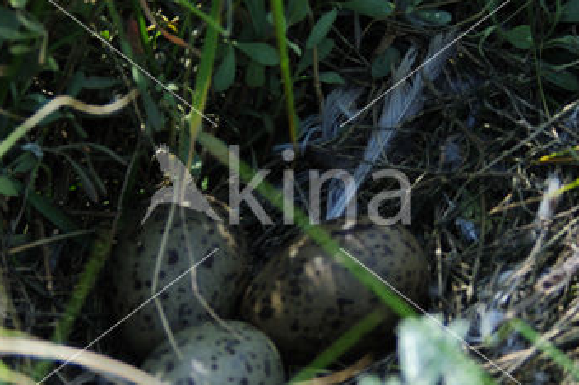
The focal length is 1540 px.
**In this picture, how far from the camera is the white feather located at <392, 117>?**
Roughly 22.6 inches.

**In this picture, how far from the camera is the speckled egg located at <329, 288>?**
Roughly 20.3 inches.

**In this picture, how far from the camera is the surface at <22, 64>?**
Roughly 19.7 inches.

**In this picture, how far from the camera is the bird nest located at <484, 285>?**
Roughly 20.7 inches.

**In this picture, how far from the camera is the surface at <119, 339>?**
Roughly 21.1 inches.

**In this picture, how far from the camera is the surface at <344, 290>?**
Roughly 20.3 inches.

